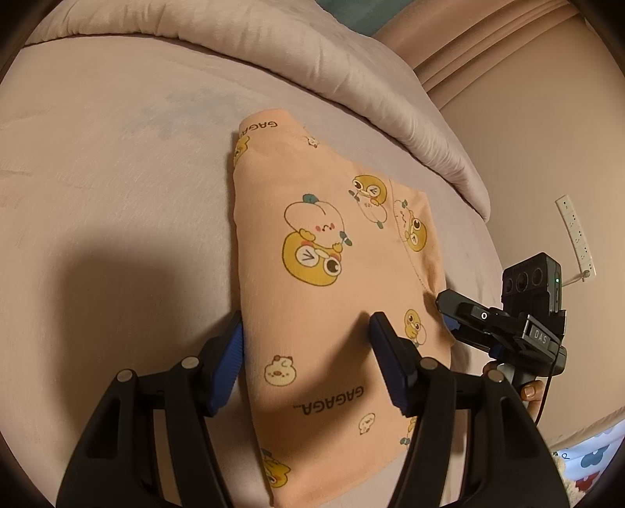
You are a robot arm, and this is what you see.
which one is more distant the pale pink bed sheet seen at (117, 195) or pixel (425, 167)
pixel (425, 167)

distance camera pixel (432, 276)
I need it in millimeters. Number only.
189

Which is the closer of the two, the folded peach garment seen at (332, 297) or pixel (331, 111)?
folded peach garment seen at (332, 297)

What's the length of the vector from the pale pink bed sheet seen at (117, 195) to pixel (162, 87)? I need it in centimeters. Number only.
10.7

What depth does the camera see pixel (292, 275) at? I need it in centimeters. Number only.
10.4

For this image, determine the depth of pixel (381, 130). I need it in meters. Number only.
0.333

